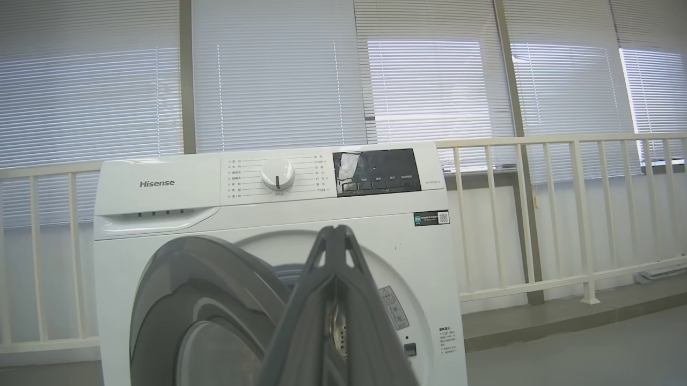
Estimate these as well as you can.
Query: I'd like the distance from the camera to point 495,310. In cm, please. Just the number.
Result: 148
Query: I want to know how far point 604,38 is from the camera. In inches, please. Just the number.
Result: 68
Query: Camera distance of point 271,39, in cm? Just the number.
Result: 137
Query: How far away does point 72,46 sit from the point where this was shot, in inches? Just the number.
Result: 48
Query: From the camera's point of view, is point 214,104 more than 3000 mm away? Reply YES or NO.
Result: NO
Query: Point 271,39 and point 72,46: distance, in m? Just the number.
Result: 0.98
